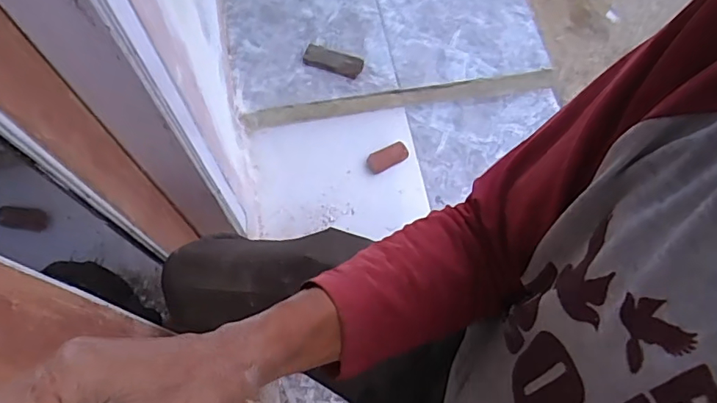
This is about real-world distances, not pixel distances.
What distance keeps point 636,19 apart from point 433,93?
69.5 cm

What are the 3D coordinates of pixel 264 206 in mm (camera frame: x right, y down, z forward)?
(-219, 11, 1182)

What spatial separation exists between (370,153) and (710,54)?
102.2cm

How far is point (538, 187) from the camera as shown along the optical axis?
347 millimetres

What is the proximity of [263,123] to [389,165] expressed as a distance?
1.079ft

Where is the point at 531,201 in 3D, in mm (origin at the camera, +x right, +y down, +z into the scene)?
(120, 0, 352)

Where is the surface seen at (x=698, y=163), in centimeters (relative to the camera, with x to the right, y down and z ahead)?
(15.1, -1.7, 22.7)

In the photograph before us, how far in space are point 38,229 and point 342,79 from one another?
2.617 feet

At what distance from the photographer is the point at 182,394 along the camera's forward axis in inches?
10.30

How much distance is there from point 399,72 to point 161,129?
79.8 centimetres

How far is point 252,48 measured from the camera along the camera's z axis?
128.3cm

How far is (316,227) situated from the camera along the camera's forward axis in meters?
1.175

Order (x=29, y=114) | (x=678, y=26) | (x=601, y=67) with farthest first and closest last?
(x=601, y=67), (x=29, y=114), (x=678, y=26)

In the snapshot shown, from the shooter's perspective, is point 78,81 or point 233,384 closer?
point 233,384

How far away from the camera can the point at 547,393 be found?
0.325 m

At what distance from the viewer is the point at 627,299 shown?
0.247m

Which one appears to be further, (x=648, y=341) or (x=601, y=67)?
(x=601, y=67)

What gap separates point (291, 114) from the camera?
4.093ft

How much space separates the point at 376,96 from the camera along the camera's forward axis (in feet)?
4.133

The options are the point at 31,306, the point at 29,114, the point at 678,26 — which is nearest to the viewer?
the point at 678,26

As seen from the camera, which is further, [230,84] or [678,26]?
[230,84]

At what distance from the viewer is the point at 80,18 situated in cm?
42.2

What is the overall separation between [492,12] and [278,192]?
0.750 m
